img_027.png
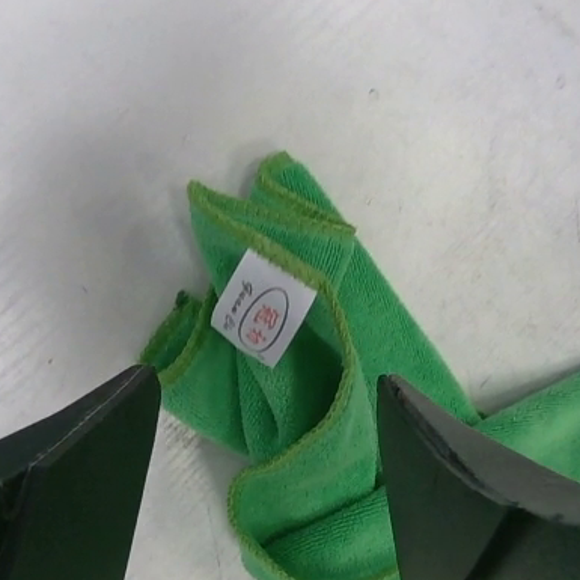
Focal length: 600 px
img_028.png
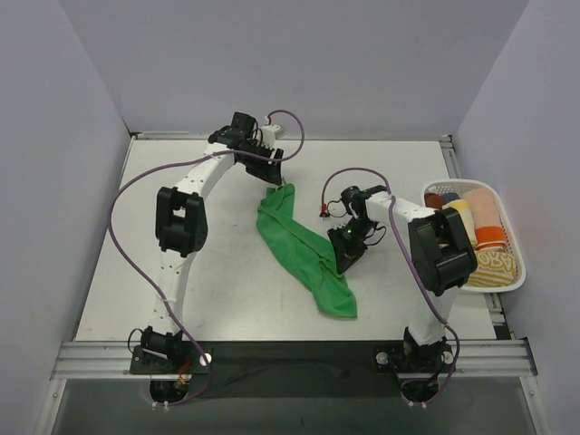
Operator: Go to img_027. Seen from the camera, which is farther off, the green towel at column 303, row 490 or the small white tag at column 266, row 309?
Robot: The green towel lies farther out.
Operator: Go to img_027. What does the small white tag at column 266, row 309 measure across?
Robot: About 1.0 inches across.
